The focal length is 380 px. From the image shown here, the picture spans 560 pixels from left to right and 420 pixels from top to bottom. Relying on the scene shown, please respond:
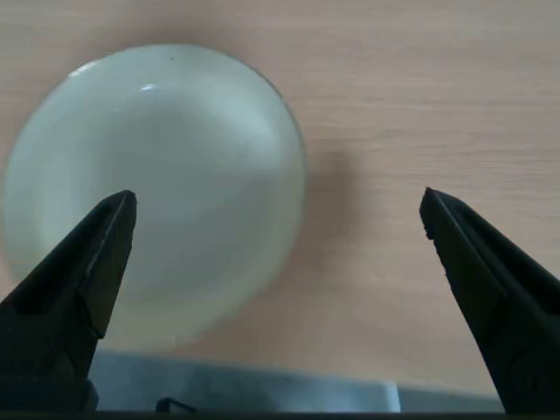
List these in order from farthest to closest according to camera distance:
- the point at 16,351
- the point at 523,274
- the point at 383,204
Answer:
the point at 383,204
the point at 523,274
the point at 16,351

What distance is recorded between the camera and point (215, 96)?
21.1cm

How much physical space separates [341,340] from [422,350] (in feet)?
0.126

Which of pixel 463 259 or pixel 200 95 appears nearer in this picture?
pixel 463 259

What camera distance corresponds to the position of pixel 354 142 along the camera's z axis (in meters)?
0.208

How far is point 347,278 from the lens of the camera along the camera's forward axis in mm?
195

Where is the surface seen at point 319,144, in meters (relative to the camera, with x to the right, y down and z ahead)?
(0.021, -0.036, 0.208)

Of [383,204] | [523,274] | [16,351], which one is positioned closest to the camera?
[16,351]

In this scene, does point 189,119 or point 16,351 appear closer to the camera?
point 16,351

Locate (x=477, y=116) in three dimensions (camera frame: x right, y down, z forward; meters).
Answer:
(0.104, -0.050, 0.208)

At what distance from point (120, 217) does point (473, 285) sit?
0.303 feet

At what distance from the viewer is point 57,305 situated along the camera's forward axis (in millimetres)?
71

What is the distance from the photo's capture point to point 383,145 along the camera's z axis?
208 mm

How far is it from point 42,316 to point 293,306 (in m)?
0.138

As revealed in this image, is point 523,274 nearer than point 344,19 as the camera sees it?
Yes

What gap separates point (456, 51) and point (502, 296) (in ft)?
0.581

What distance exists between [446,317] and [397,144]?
91 mm

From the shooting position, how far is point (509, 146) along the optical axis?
204 millimetres

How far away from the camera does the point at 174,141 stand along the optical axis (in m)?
0.213

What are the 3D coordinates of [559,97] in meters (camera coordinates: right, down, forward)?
(0.145, -0.059, 0.208)

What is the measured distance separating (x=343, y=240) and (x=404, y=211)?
3.4 centimetres

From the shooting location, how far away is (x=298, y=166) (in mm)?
196

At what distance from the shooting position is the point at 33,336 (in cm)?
6.4
